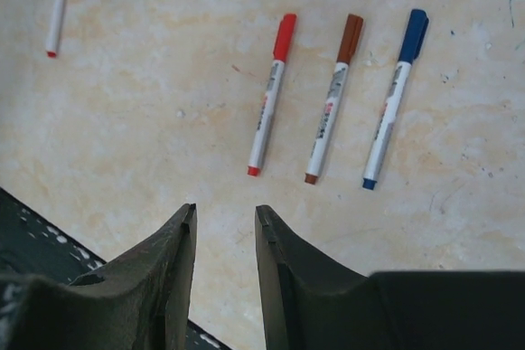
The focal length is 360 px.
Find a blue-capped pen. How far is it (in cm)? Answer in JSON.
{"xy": [417, 25], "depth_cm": 26.5}
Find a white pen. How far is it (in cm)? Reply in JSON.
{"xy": [51, 43], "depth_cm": 39.8}
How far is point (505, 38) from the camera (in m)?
0.253
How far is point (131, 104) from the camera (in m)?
0.358
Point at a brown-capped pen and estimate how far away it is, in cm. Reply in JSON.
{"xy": [353, 27], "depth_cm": 28.0}
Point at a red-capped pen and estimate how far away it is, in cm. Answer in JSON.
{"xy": [288, 21], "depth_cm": 29.9}
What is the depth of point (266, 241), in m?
0.108
